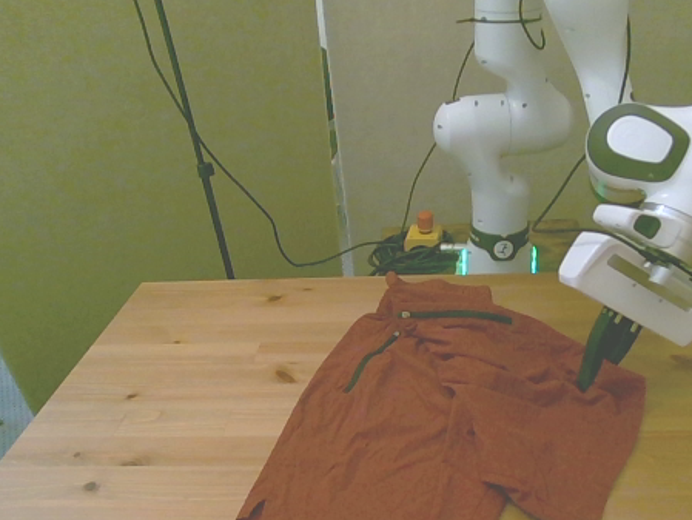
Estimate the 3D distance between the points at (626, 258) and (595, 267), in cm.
4.2
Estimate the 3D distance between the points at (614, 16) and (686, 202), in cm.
26.0
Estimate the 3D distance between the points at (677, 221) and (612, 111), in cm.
14.4
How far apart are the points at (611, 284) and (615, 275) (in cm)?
1.1
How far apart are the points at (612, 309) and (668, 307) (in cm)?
7.0
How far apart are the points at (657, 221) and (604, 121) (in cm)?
13.2
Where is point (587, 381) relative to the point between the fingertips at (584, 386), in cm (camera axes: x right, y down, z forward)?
-0.1, -0.7, -1.4
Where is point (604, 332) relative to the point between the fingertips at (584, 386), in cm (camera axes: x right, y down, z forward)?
1.6, -6.5, -2.4
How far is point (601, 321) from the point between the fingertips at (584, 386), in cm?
8.0
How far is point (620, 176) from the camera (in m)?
0.678
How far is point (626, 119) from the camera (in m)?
0.666
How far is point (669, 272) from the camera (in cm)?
67.2
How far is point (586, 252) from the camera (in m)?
0.654
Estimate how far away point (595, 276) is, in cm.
65.9
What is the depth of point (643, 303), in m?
0.689
